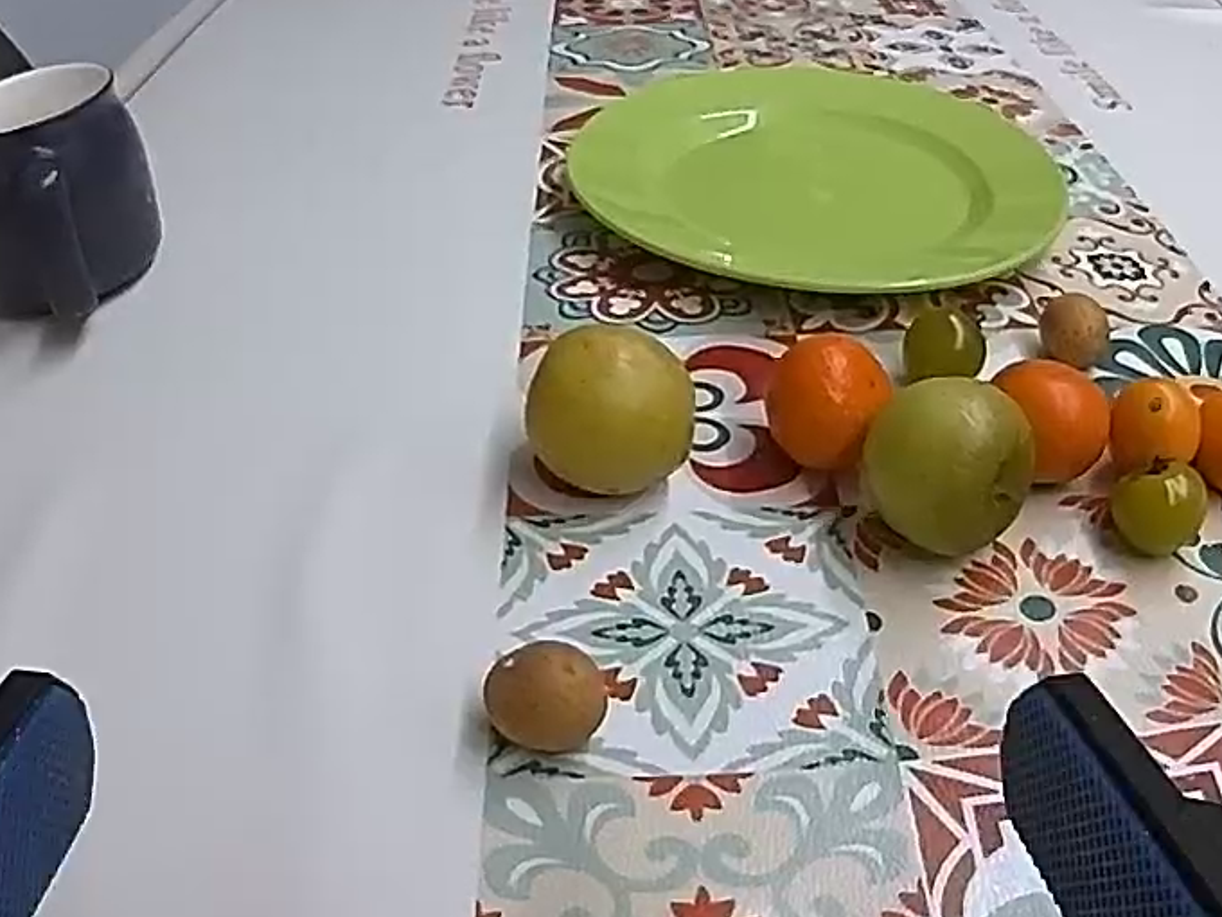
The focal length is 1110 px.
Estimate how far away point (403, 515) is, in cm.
32.5
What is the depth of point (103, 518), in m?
0.329
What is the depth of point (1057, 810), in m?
0.096
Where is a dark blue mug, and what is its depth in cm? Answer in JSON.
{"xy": [44, 164], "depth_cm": 38.7}
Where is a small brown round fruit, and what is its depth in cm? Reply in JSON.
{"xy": [543, 700], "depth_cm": 24.2}
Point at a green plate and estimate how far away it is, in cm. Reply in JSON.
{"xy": [804, 180], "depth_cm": 47.8}
